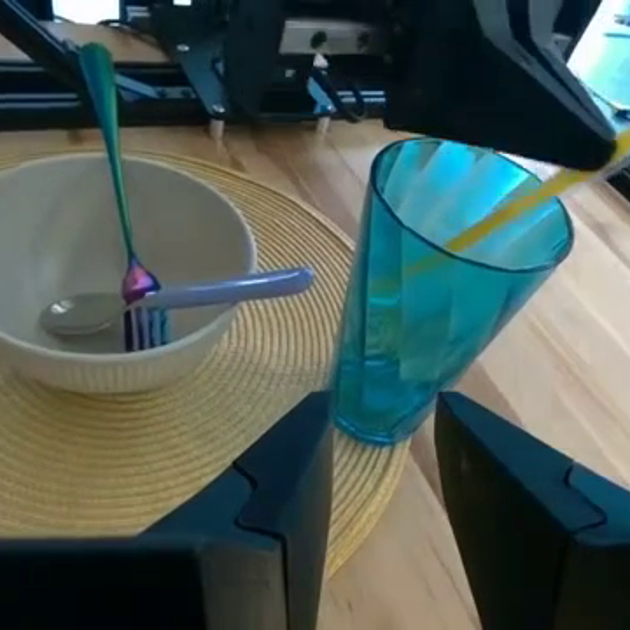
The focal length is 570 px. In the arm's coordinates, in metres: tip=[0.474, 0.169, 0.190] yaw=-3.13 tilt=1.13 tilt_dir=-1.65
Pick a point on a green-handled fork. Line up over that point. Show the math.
Green-handled fork: at (109, 160)
Where the gripper would land: below the image
Gap right in the image: about -0.125 m
Gap up in the image: about 0.227 m
Image right, in the arm's axes = (cos(yaw), sin(yaw)) = (cos(-3.13), sin(-3.13)) = (-1.000, -0.012)
Image up, in the arm's axes = (-sin(yaw), cos(yaw)) = (0.012, -1.000)
Move = gap right * image right + gap up * image up = -0.125 * (-1.000, -0.012) + 0.227 * (0.012, -1.000) = (0.128, -0.226) m
Goal = tip + move = (0.474, 0.169) + (0.128, -0.226) = (0.602, -0.057) m
Length of the move = sqrt(0.128^2 + (-0.226)^2) = 0.260 m
Lined up before the move (within 0.02 m)? 0.260 >= 0.02, so no
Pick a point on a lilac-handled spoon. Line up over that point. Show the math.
Lilac-handled spoon: at (224, 289)
Where the gripper would land: below the image
Gap right in the image: about -0.045 m
Gap up in the image: about 0.136 m
Image right, in the arm's axes = (cos(yaw), sin(yaw)) = (cos(-3.13), sin(-3.13)) = (-1.000, -0.012)
Image up, in the arm's axes = (-sin(yaw), cos(yaw)) = (0.012, -1.000)
Move = gap right * image right + gap up * image up = -0.045 * (-1.000, -0.012) + 0.136 * (0.012, -1.000) = (0.047, -0.135) m
Goal = tip + move = (0.474, 0.169) + (0.047, -0.135) = (0.521, 0.034) m
Length of the move = sqrt(0.047^2 + (-0.135)^2) = 0.143 m
Lined up before the move (within 0.02 m)? 0.143 >= 0.02, so no
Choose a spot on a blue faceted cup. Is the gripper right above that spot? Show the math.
Blue faceted cup: at (441, 298)
Where the gripper would land: below the image
Gap right in the image: about 0.043 m
Gap up in the image: about 0.100 m
Image right, in the arm's axes = (cos(yaw), sin(yaw)) = (cos(-3.13), sin(-3.13)) = (-1.000, -0.012)
Image up, in the arm's axes = (-sin(yaw), cos(yaw)) = (0.012, -1.000)
Move = gap right * image right + gap up * image up = 0.043 * (-1.000, -0.012) + 0.100 * (0.012, -1.000) = (-0.042, -0.101) m
Goal = tip + move = (0.474, 0.169) + (-0.042, -0.101) = (0.432, 0.068) m
Length of the move = sqrt((-0.042)^2 + (-0.101)^2) = 0.109 m
Lined up (within 0.02 m)? 0.109 >= 0.02, so no
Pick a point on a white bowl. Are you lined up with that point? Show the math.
White bowl: at (91, 282)
Where the gripper would land: below the image
Gap right in the image: about -0.134 m
Gap up in the image: about 0.197 m
Image right, in the arm's axes = (cos(yaw), sin(yaw)) = (cos(-3.13), sin(-3.13)) = (-1.000, -0.012)
Image up, in the arm's axes = (-sin(yaw), cos(yaw)) = (0.012, -1.000)
Move = gap right * image right + gap up * image up = -0.134 * (-1.000, -0.012) + 0.197 * (0.012, -1.000) = (0.136, -0.195) m
Goal = tip + move = (0.474, 0.169) + (0.136, -0.195) = (0.610, -0.026) m
Length of the move = sqrt(0.136^2 + (-0.195)^2) = 0.238 m
Lined up (within 0.02 m)? 0.238 >= 0.02, so no
